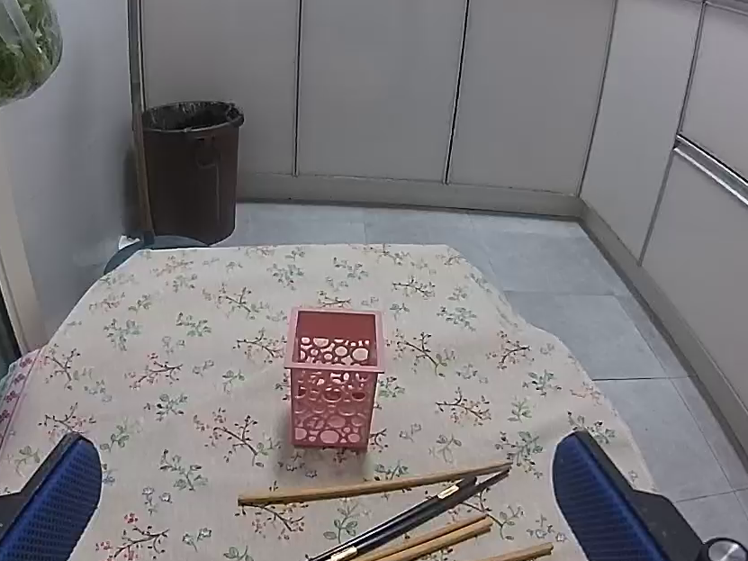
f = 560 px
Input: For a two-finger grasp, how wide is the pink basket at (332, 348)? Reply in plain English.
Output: My estimate is 6.8 centimeters.
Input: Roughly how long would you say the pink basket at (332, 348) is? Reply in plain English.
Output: Looks like 12.2 centimeters.
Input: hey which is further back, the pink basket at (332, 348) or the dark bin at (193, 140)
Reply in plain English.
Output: My answer is the dark bin.
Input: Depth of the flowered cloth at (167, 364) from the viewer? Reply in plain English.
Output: About 55.8 centimeters from the camera.
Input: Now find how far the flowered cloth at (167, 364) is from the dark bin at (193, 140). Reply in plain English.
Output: It's about 70.2 centimeters.
